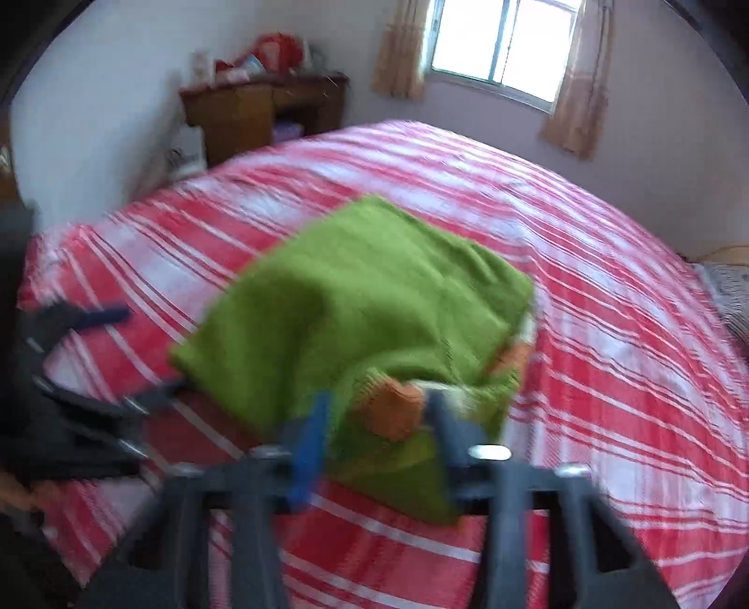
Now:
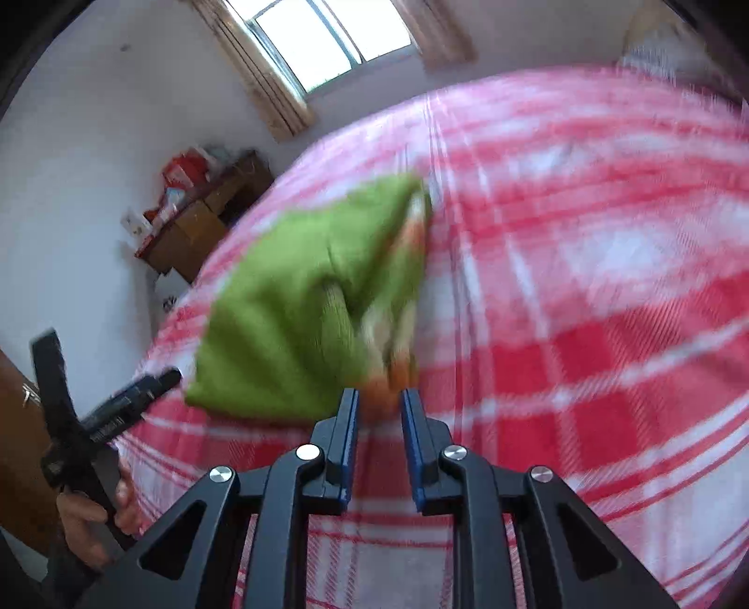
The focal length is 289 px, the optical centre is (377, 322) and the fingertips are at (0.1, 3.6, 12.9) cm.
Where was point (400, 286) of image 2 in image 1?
[489, 414]
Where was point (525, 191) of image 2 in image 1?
[591, 369]
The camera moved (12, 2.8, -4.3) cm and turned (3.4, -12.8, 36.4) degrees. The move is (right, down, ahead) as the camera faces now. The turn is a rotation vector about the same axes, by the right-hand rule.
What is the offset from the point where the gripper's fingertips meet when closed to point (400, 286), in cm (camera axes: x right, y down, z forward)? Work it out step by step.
Match in image 1: (489, 414)
Lens distortion: too large to triangulate
Depth by eye ≈ 18.0 cm
Right of the camera = (x - centre x) × depth / focal length = (400 - 377) × 18.0 / 289 = 1.4 cm
Down from the camera = (y - centre y) × depth / focal length = (286 - 322) × 18.0 / 289 = -2.2 cm
From the fingertips = (right, down, depth) - fingertips = (1.4, -2.2, 18.0) - (0.1, 3.6, 12.9) = (1.3, -5.8, 5.1) cm
Between the fingers? no
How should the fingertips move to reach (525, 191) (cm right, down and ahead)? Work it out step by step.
Match in image 1: (591, 369)
Lens distortion: too large to triangulate
Depth by eye ≈ 23.1 cm
Right of the camera ≈ 14.4 cm
Down from the camera ≈ -12.7 cm
From the fingertips = (right, down, depth) - fingertips = (14.4, -12.7, 23.1) - (0.1, 3.6, 12.9) = (14.3, -16.3, 10.2) cm
Between the fingers? no
